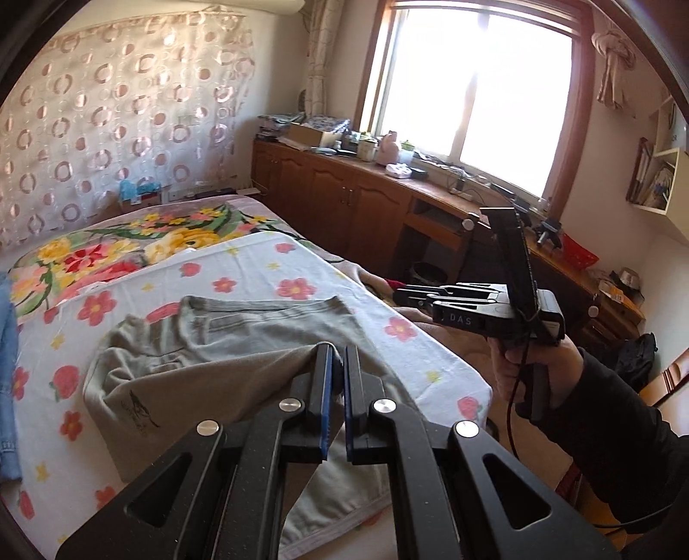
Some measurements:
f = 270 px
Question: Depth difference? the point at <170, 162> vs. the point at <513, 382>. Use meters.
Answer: 1.21 m.

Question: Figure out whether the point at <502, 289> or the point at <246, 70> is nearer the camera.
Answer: The point at <502, 289>.

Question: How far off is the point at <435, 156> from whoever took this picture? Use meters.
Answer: 1.43 m.

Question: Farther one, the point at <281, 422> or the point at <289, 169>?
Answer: The point at <289, 169>.

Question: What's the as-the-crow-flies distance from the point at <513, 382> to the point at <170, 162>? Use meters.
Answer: 2.02 m.

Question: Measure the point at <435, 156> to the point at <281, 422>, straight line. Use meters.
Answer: 1.74 m.

